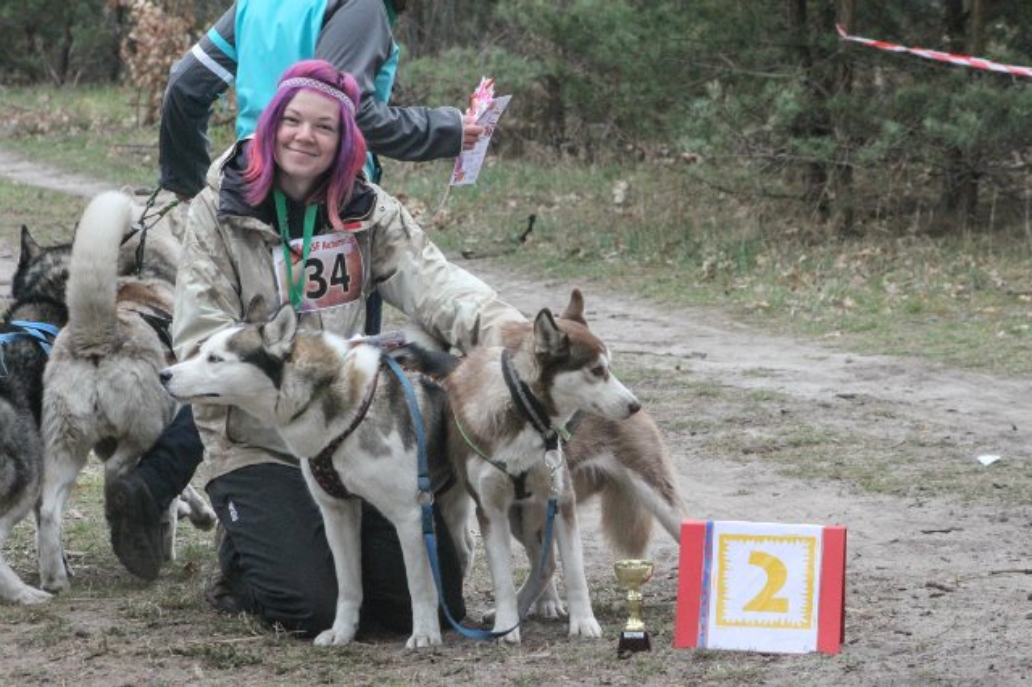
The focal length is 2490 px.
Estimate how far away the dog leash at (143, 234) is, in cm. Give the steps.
Edges: (171, 194), (131, 275)
Real size ~ 34.5 cm
Apparent size = sqrt((171 - 131)**2 + (275 - 194)**2) = 90 px
Distance = focal length * real size / apparent size = 2490 * 34.5 / 90 = 954.5 cm
